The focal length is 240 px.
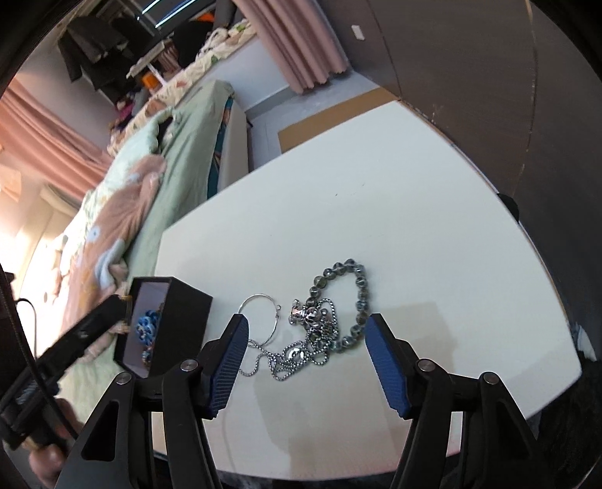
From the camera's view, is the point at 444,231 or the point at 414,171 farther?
the point at 414,171

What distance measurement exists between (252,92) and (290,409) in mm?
1794

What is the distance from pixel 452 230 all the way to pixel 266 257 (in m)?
0.172

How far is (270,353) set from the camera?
0.598ft

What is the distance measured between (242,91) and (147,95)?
1.086 metres

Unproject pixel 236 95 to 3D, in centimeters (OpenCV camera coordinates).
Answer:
(-46.0, -106.9, 141.1)

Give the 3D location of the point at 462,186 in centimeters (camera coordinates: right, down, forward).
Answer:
(13.9, -5.2, 16.7)

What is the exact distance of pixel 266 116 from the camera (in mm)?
1511

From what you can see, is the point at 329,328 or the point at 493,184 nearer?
the point at 329,328

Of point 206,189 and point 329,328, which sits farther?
point 206,189

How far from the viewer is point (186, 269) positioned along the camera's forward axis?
0.295m

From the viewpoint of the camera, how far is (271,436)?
14.1 centimetres

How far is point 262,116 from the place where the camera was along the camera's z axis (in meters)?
1.557

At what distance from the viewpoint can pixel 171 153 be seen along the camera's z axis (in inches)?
26.73

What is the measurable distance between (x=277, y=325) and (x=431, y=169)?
0.199 metres

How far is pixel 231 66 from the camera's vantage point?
1222mm

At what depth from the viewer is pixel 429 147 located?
203 millimetres
